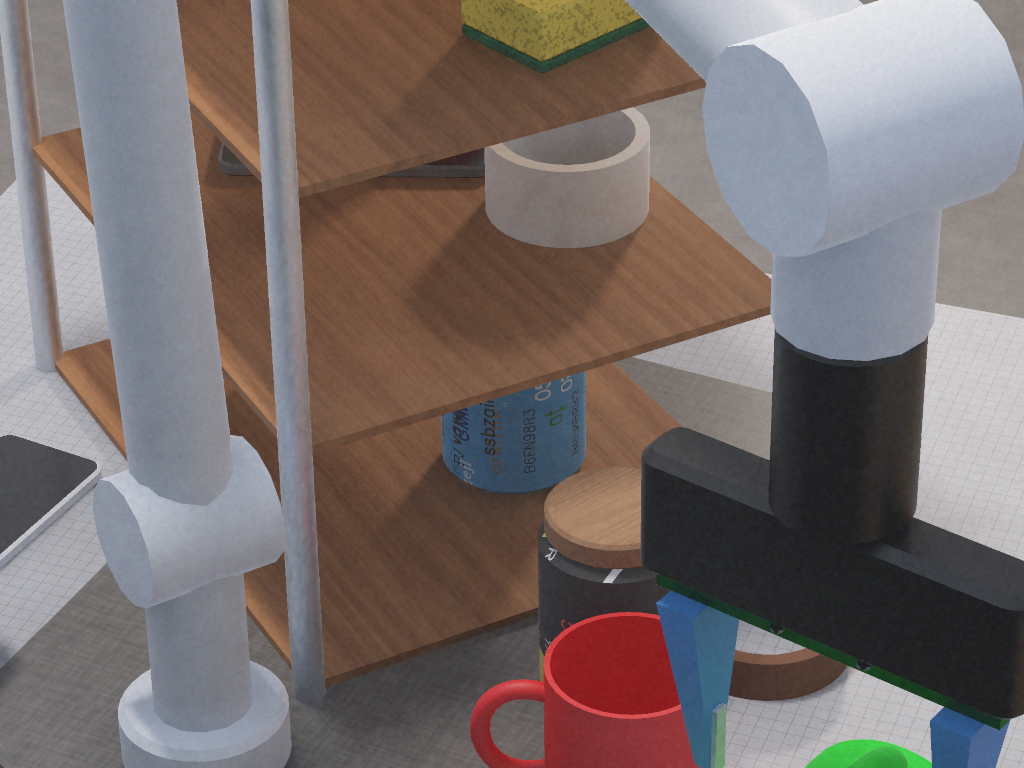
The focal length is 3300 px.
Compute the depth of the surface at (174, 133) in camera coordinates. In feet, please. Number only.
5

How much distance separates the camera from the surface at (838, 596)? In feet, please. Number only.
4

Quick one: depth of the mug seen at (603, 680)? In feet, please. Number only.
5

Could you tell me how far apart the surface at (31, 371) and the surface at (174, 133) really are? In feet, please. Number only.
2

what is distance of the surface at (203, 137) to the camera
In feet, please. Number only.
6

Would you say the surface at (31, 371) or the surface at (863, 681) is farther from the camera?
surface at (31, 371)

